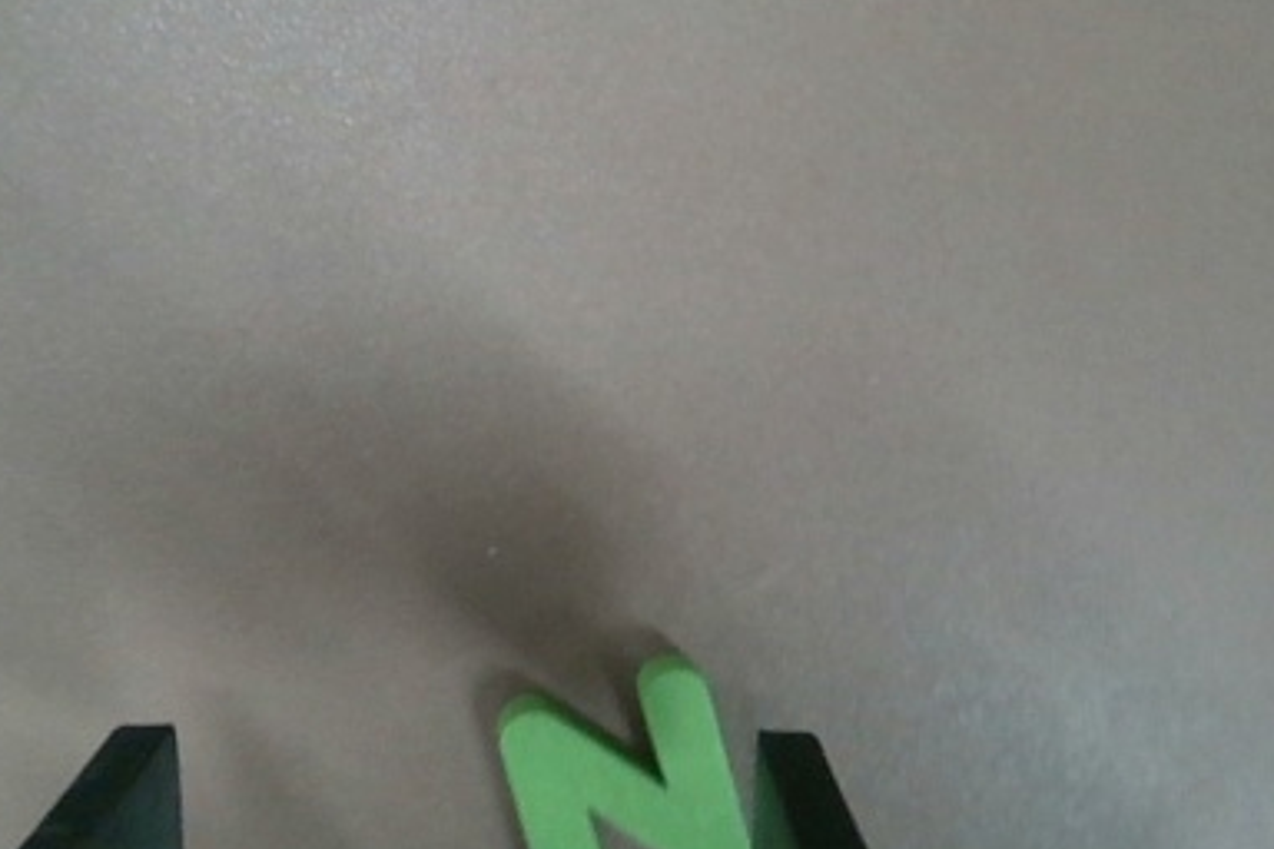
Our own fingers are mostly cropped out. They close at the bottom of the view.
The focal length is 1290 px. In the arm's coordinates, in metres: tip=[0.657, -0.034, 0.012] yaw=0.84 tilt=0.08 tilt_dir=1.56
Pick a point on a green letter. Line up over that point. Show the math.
Green letter: pixel (568, 774)
Spot straight below the gripper: (464, 778)
Offset right in the image: about 0.014 m
Offset up in the image: about 0.002 m
Image right, in the arm's axes = (cos(yaw), sin(yaw)) = (cos(0.84), sin(0.84)) = (0.667, 0.745)
Image up, in the arm's axes = (-sin(yaw), cos(yaw)) = (-0.745, 0.667)
Move = offset right * image right + offset up * image up = 0.014 * (0.667, 0.745) + 0.002 * (-0.745, 0.667) = (0.008, 0.012) m
New position = tip + move = (0.657, -0.034) + (0.008, 0.012) = (0.665, -0.022) m
Distance to move = sqrt(0.008^2 + 0.012^2) = 0.014 m
Lined up before the move (within 0.02 m)? 0.014 < 0.02, so yes
